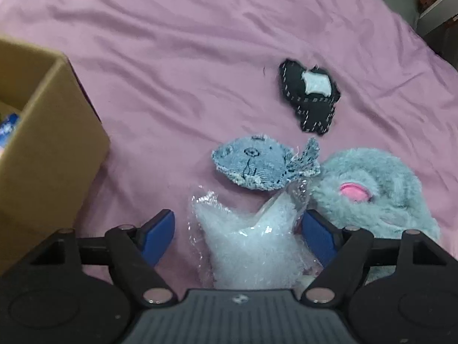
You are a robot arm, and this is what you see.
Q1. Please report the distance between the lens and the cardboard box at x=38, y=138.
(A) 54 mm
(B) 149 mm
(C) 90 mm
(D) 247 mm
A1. (C)

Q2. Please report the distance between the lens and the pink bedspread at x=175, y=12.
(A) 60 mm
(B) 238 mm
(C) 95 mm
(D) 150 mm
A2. (B)

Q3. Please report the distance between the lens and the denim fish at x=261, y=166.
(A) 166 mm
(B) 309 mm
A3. (A)

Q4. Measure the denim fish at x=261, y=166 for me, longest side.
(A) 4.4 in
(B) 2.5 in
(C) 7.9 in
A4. (B)

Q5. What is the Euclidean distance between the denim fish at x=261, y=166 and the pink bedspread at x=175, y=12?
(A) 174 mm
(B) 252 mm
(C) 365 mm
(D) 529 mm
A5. (A)

